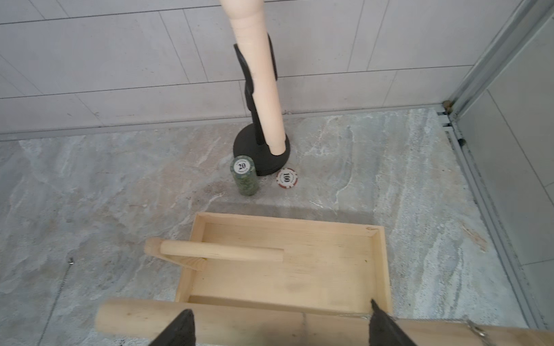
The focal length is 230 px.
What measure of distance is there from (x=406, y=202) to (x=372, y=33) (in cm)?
27.5

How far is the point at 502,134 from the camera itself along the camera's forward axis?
412 mm

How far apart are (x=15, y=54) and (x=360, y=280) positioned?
0.667 meters

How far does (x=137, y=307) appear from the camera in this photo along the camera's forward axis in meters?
0.135

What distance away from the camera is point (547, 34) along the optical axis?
34.1 centimetres

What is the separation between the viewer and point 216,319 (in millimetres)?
125

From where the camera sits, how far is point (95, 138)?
1.675ft

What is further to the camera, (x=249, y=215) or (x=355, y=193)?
(x=355, y=193)

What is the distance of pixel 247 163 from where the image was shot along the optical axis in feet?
1.249

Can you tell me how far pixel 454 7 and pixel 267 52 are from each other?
1.048 ft

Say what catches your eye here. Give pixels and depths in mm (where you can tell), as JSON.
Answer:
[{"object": "dowel", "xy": [246, 326], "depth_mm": 122}, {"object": "link chain", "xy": [485, 343]}]

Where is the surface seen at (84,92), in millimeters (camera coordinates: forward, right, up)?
(466, -381, 148)

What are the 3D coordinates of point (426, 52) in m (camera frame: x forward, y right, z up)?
(0.421, 0.267, 0.200)

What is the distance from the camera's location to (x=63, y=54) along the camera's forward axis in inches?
15.86

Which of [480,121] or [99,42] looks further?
[480,121]

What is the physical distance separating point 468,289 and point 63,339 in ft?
2.050

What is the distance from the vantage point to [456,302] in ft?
1.076
